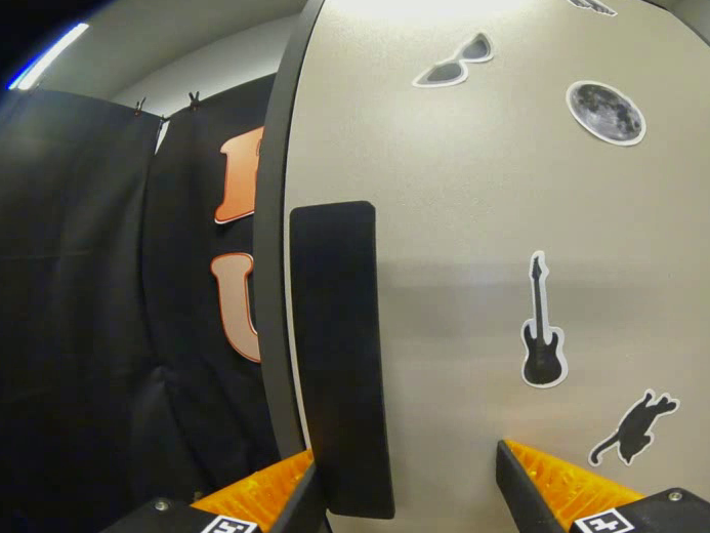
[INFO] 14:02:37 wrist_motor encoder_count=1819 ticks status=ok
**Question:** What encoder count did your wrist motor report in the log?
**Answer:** 1819 ticks

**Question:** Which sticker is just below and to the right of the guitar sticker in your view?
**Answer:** The black cat sticker

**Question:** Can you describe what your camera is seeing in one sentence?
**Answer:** Two orange-padded gripper fingers are in front of a beige-grey panel with a long black strip and several stickers, with black fabric and orange letter-shaped cutouts off to the left.

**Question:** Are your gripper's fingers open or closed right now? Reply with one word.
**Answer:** Open

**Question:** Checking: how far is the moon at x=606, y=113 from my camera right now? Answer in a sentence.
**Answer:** I'd estimate 4.6 inches.

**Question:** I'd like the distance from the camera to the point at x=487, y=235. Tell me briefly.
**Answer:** 5.0 inches.

